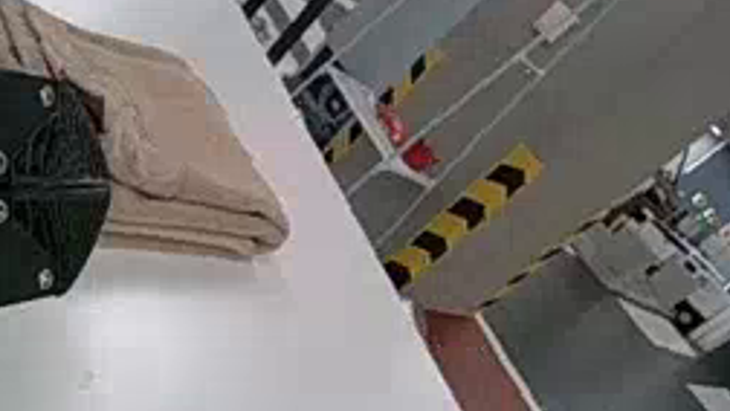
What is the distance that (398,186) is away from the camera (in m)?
2.450

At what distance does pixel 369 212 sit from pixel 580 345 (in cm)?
255.6

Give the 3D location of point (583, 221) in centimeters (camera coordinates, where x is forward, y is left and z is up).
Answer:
(276.0, -92.6, -6.6)

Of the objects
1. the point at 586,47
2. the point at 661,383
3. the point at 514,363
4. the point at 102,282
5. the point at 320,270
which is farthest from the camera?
the point at 661,383

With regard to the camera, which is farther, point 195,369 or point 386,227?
point 386,227

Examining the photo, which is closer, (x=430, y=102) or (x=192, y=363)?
(x=192, y=363)

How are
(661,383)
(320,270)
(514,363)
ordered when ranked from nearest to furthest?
(320,270), (514,363), (661,383)

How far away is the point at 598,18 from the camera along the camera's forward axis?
2.002 m

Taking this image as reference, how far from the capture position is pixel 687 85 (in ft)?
7.475

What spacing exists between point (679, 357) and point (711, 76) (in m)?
5.356

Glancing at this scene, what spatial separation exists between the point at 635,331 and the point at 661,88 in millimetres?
4433

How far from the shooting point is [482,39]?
8.067ft

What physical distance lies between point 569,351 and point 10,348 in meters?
4.189

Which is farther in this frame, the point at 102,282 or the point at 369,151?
the point at 369,151

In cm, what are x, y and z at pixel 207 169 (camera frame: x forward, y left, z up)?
(38.5, 9.9, 2.3)

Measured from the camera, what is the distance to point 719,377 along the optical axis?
761.7cm

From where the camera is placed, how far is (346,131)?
275.8cm

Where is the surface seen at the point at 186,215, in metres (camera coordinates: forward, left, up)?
(0.383, 0.111, -0.006)

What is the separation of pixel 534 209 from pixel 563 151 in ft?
1.058

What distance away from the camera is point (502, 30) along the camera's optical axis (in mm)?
2405

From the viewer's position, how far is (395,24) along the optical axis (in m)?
2.714

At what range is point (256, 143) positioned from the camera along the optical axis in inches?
23.90

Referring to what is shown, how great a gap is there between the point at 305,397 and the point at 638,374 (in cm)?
519.9
